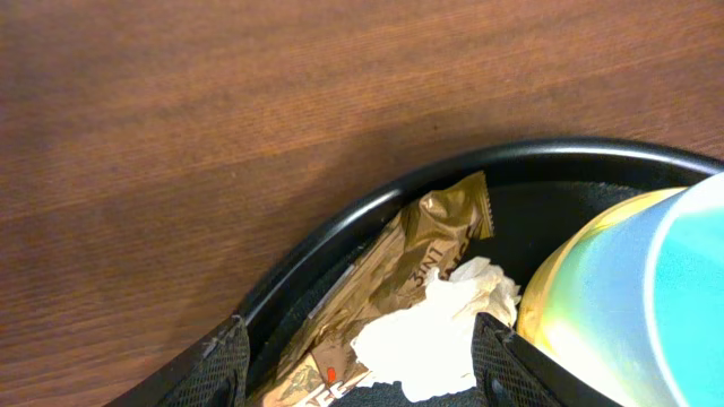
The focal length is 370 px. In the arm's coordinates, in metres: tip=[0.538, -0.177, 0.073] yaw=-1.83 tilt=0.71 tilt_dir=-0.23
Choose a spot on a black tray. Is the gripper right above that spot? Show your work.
Black tray: at (559, 180)
Where the gripper would land: (363, 323)
Error right in the picture ≈ 0.095 m
Error up in the picture ≈ 0.067 m
Picture right, in the arm's axes = (cos(yaw), sin(yaw)) = (cos(-1.83), sin(-1.83)) = (-0.256, -0.967)
Picture up, in the arm's axes = (-sin(yaw), cos(yaw)) = (0.967, -0.256)
Move = error right × picture right + error up × picture up = 0.095 × (-0.256, -0.967) + 0.067 × (0.967, -0.256) = (0.040, -0.109) m
New position = tip + move = (0.538, -0.177) + (0.040, -0.109) = (0.578, -0.286) m
Distance to move = √(0.040² + (-0.109)²) = 0.116 m
Lined up (within 0.02 m)? 0.116 ≥ 0.02, so no
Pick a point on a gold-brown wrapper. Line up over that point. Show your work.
Gold-brown wrapper: at (421, 243)
Where the gripper would land: (363, 323)
Error right in the picture ≈ 0.024 m
Error up in the picture ≈ 0.032 m
Picture right, in the arm's axes = (cos(yaw), sin(yaw)) = (cos(-1.83), sin(-1.83)) = (-0.256, -0.967)
Picture up, in the arm's axes = (-sin(yaw), cos(yaw)) = (0.967, -0.256)
Move = error right × picture right + error up × picture up = 0.024 × (-0.256, -0.967) + 0.032 × (0.967, -0.256) = (0.025, -0.031) m
New position = tip + move = (0.538, -0.177) + (0.025, -0.031) = (0.563, -0.208) m
Distance to move = √(0.025² + (-0.031)²) = 0.040 m
Lined up before the move (within 0.02 m)? 0.040 ≥ 0.02, so no
